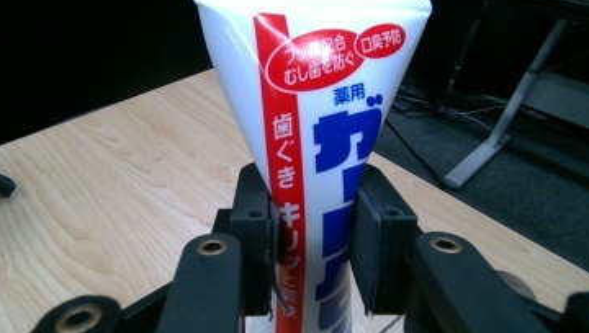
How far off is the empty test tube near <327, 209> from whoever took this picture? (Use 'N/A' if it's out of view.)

N/A

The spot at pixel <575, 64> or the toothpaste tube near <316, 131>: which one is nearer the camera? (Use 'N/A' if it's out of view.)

The toothpaste tube near <316, 131>

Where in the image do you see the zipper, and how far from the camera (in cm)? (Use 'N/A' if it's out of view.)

N/A

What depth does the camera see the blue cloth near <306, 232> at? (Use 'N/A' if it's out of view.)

N/A

